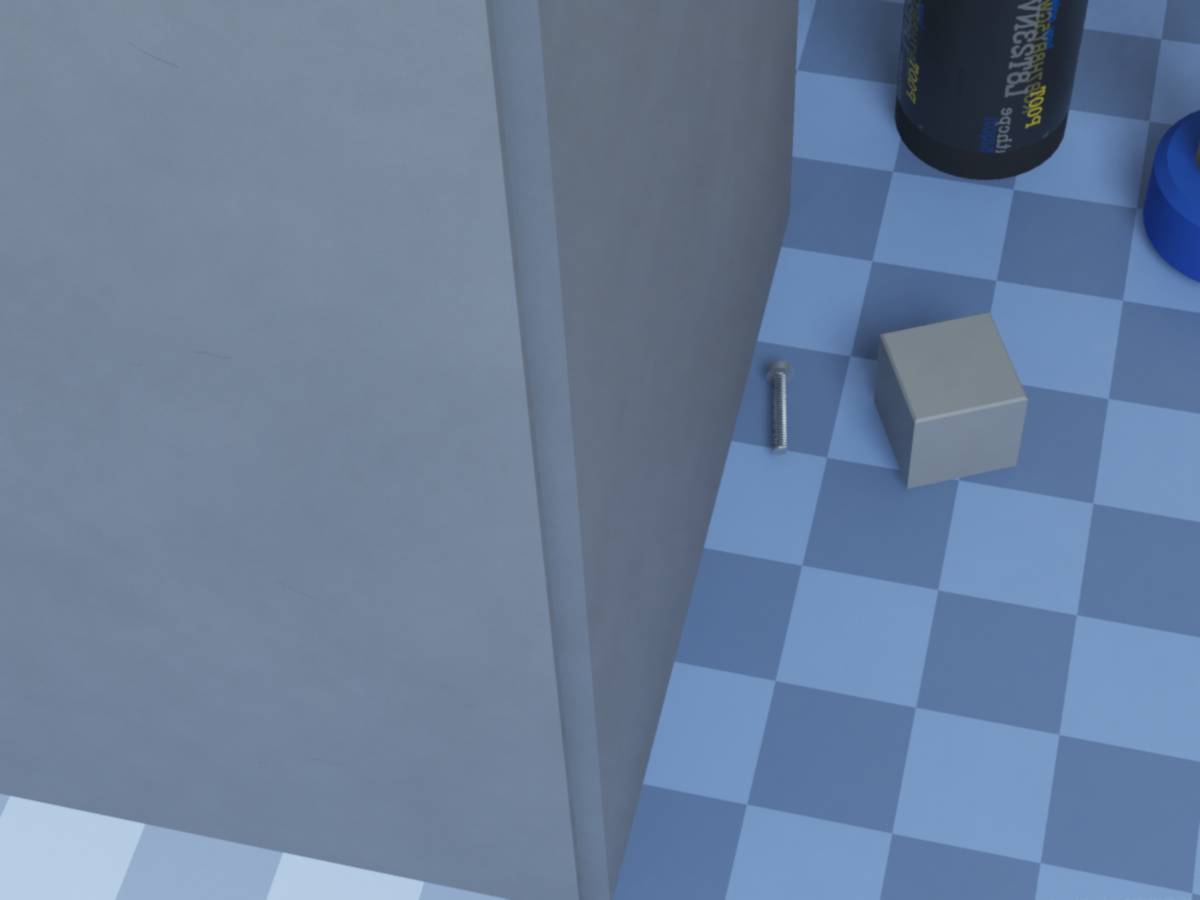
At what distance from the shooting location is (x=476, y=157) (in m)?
0.446

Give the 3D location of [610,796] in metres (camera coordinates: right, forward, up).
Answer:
(0.003, 0.673, -0.100)

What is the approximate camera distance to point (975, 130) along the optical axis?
34.05 inches

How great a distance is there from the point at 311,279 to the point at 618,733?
8.76 inches

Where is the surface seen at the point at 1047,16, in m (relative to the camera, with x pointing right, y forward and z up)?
(0.158, 0.822, 0.153)

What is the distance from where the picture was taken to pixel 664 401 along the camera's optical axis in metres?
0.645

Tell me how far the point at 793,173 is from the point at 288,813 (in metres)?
0.330

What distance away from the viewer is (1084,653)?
0.761 metres

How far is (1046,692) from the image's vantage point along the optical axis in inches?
29.66

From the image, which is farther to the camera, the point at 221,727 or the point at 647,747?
the point at 647,747

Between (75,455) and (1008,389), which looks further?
(1008,389)

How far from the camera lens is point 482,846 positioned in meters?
0.691

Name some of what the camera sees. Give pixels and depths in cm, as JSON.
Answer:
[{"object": "cube", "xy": [949, 399], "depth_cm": 77.6}]

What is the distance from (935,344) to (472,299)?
338mm

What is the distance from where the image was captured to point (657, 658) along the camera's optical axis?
72.3cm

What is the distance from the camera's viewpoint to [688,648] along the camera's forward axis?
76.8cm

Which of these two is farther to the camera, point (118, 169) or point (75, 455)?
point (75, 455)

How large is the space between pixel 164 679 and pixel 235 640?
4.0cm
